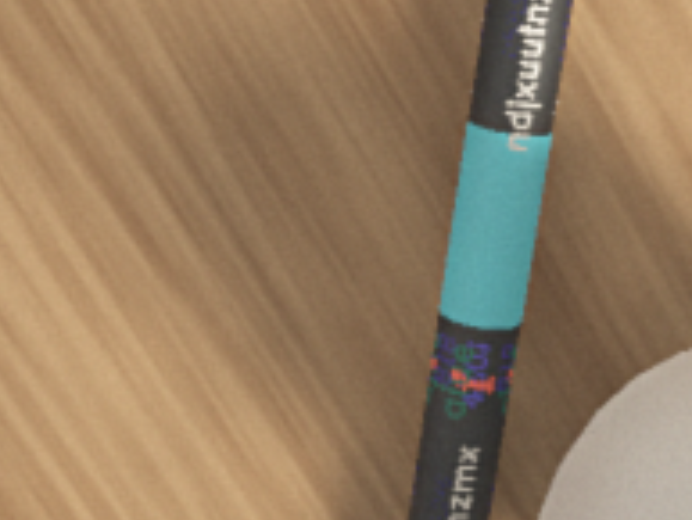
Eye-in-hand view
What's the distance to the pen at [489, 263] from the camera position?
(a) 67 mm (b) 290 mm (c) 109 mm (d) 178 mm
(d)
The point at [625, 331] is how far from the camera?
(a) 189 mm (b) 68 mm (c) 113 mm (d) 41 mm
(a)
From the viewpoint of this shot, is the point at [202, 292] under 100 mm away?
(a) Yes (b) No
(b)
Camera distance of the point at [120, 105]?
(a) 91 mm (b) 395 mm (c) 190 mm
(c)
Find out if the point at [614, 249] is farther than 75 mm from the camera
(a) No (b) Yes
(b)
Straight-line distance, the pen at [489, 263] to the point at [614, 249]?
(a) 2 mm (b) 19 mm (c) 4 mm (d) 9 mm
(b)
